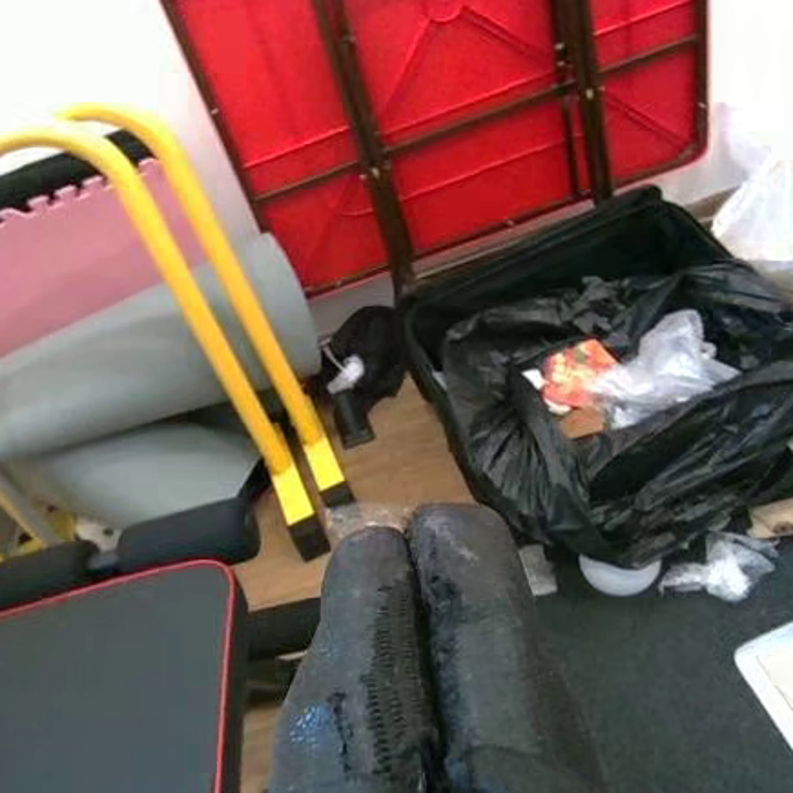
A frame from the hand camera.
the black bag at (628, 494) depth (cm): 98
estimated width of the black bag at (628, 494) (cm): 50
